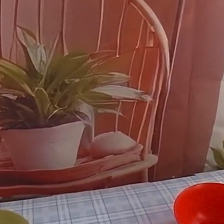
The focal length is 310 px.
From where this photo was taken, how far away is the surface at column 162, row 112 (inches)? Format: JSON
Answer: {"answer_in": 22.4}
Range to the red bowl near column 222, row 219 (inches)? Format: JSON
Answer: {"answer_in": 14.6}
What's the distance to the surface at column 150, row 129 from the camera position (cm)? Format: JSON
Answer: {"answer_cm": 58.0}
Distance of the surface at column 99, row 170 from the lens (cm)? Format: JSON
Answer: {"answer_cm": 57.4}
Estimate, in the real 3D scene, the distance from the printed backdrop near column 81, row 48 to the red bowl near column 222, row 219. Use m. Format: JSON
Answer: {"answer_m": 0.323}
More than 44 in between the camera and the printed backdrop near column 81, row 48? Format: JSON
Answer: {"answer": false}
